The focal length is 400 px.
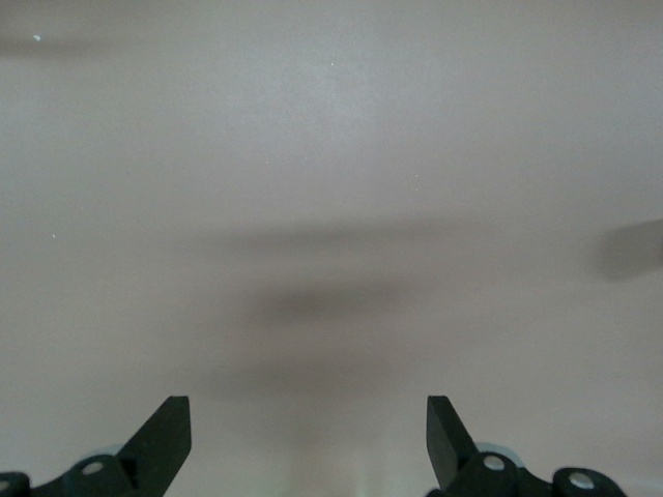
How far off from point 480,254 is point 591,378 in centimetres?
28.1

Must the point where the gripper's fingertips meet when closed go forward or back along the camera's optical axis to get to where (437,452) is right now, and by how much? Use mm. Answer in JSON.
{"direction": "back", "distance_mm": 28}

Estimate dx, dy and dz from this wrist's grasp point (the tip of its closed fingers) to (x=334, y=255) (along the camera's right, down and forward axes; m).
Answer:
(0.009, -0.059, 0.396)

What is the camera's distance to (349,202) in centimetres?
54.0

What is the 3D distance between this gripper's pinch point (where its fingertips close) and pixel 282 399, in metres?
0.492

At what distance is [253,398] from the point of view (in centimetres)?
62.1

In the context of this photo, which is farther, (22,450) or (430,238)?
(22,450)

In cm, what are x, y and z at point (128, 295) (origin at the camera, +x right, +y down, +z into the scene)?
(-29.5, 6.1, 57.2)

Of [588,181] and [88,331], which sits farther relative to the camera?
[88,331]

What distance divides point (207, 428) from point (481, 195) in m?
0.544

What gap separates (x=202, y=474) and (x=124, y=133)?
54.5 centimetres

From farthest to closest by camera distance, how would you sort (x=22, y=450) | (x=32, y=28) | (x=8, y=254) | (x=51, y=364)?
(x=22, y=450)
(x=51, y=364)
(x=8, y=254)
(x=32, y=28)

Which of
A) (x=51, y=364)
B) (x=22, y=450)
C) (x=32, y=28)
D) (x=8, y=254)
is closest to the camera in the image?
(x=32, y=28)

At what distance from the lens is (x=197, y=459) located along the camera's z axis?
65.1cm

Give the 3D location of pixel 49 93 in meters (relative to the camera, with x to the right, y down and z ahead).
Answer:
(-0.357, -0.199, 0.497)

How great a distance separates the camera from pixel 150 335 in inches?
23.23

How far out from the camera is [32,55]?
0.485 meters

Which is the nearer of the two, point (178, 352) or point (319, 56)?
point (319, 56)

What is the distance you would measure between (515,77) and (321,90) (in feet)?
0.799

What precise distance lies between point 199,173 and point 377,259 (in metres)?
0.266

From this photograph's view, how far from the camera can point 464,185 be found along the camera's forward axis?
53.6 cm

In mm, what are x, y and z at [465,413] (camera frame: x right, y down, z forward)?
(207, 255, 633)

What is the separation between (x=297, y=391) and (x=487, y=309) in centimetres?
31.2

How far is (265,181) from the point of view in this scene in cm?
53.1

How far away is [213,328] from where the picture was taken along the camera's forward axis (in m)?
0.588

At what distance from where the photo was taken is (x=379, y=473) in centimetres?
66.5

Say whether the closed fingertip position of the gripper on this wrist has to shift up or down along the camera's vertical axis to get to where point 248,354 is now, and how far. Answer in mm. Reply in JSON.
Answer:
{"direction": "down", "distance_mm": 90}
